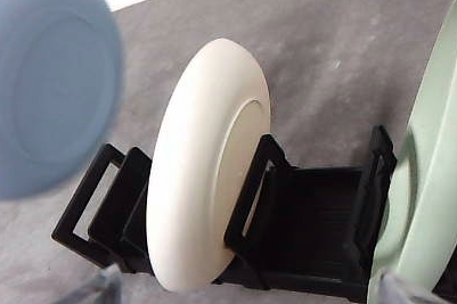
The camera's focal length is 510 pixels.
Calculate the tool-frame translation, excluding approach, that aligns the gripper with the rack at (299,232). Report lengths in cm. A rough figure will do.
right 4 cm, then down 13 cm
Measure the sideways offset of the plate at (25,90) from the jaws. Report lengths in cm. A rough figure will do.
left 14 cm
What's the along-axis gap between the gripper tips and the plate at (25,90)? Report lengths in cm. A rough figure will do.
roughly 20 cm
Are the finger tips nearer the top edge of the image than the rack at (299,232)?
no
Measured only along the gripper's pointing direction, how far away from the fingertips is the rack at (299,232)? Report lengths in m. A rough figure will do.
roughly 0.29 m
